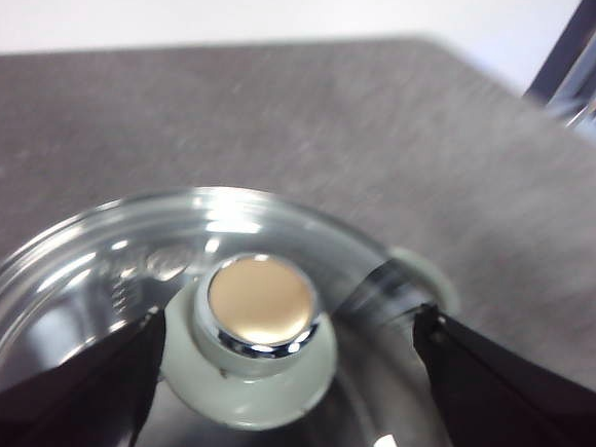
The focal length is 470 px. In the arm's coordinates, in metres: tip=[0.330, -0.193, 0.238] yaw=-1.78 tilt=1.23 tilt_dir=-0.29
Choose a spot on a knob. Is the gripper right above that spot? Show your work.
Knob: pixel (259, 321)
Where the gripper would land: (261, 413)
Gap right in the picture ~ -0.006 m
Gap up in the picture ~ 0.019 m
Picture right, in the arm's axes = (cos(yaw), sin(yaw)) = (cos(-1.78), sin(-1.78)) = (-0.208, -0.978)
Picture up, in the arm's axes = (-sin(yaw), cos(yaw)) = (0.978, -0.208)
Move = gap right * picture right + gap up * picture up = -0.006 * (-0.208, -0.978) + 0.019 * (0.978, -0.208) = (0.020, 0.002) m
Goal = tip + move = (0.330, -0.193) + (0.020, 0.002) = (0.350, -0.191) m
Length of the move = sqrt(0.020**2 + 0.002**2) = 0.02010 m
Lined up (within 0.02 m)? 0.02010 >= 0.02, so no
